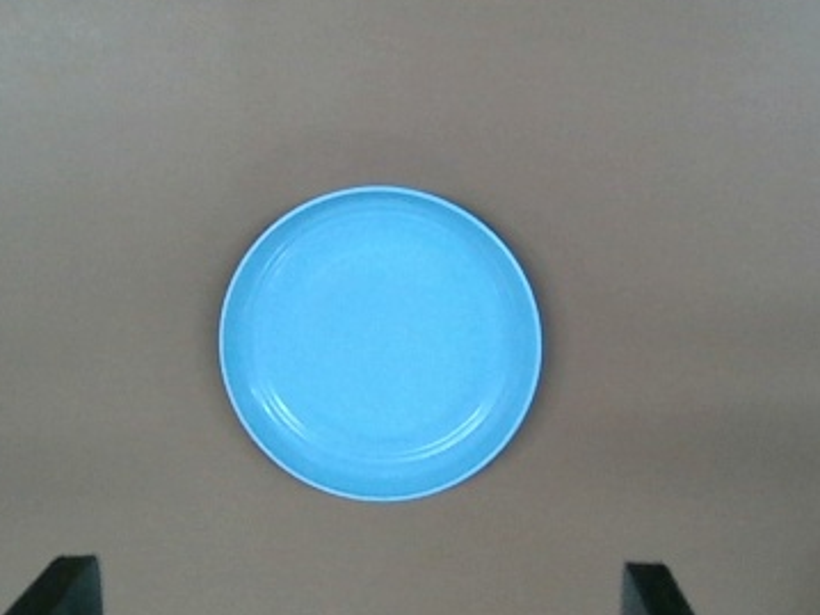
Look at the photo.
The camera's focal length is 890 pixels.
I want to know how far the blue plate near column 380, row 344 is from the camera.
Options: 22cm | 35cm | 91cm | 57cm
57cm
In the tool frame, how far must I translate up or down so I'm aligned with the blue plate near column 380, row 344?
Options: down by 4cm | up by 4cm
down by 4cm
